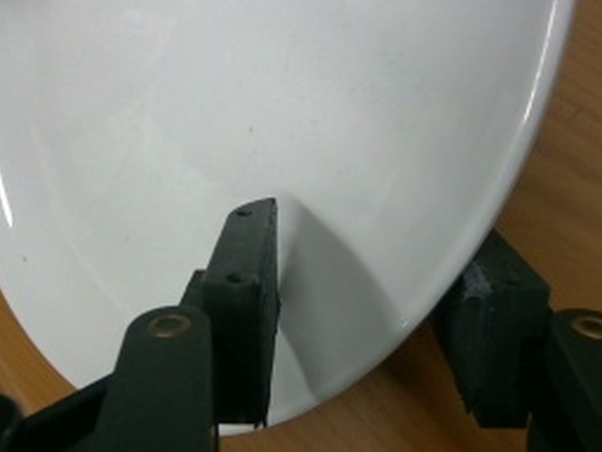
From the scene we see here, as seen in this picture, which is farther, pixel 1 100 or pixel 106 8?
pixel 1 100

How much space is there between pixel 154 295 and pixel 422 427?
7.3 centimetres

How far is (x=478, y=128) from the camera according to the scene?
7.4cm

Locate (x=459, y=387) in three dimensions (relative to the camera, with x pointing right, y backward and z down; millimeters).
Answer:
(25, -82, 26)

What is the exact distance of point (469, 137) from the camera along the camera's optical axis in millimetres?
75

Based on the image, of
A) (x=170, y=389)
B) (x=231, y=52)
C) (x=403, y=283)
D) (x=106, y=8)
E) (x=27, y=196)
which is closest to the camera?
(x=170, y=389)

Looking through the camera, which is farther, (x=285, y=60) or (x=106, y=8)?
(x=106, y=8)

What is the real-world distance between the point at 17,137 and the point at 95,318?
0.073m

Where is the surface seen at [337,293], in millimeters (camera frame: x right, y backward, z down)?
(6, -90, 12)

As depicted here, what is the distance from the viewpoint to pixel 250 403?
76 millimetres

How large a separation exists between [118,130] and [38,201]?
44 mm

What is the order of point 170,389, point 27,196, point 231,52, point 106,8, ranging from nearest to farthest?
point 170,389 < point 231,52 < point 106,8 < point 27,196

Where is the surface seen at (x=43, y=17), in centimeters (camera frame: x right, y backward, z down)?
(-8.4, -16.5, -6.8)

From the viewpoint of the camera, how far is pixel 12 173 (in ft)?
0.561

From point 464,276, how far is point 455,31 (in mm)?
38

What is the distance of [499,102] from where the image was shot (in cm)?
7.2

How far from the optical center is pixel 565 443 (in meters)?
0.063

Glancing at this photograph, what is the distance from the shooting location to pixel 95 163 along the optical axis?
15.4cm

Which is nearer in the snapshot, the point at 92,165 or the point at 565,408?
the point at 565,408

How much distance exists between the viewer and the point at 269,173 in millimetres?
102

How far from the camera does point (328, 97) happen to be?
0.093 metres

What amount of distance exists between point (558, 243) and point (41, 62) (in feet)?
0.538

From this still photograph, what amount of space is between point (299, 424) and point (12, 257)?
0.108m
